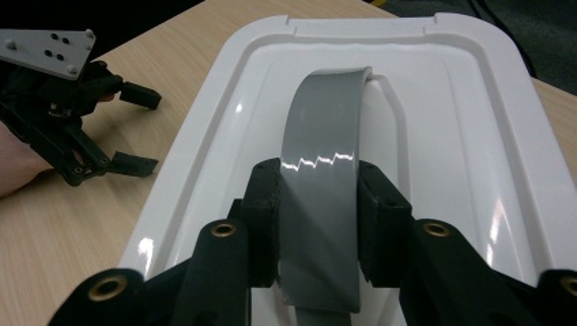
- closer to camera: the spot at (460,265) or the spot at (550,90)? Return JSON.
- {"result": "spot at (460,265)"}
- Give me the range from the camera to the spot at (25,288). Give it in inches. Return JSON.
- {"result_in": 10.0}
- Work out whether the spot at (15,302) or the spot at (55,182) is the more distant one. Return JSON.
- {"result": "spot at (55,182)"}
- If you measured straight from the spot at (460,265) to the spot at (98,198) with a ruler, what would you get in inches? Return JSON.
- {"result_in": 12.9}
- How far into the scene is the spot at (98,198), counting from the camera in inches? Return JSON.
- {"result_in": 11.6}
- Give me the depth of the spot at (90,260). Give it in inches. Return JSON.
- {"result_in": 10.3}
